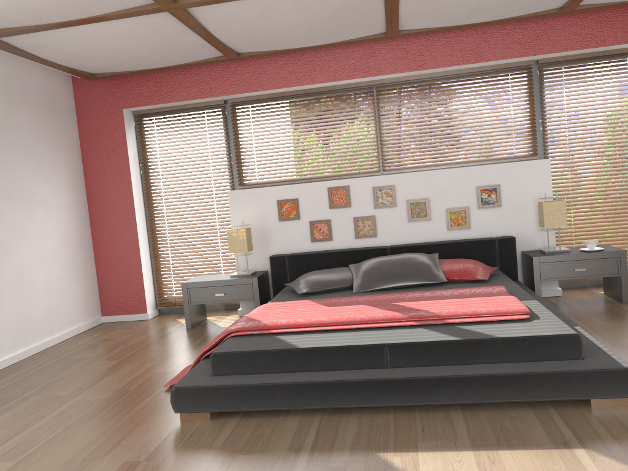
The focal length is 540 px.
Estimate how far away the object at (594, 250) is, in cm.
441.0
